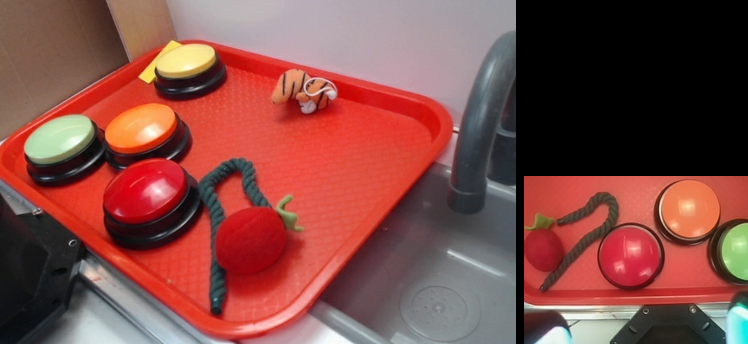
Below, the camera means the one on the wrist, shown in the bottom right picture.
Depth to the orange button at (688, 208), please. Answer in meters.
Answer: Approximately 0.249 m
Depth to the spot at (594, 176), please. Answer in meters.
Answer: Approximately 0.289 m
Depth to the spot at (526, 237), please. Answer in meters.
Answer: Approximately 0.291 m
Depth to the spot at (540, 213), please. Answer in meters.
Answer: Approximately 0.291 m
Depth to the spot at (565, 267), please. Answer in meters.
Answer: Approximately 0.284 m
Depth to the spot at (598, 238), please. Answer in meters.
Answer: Approximately 0.285 m
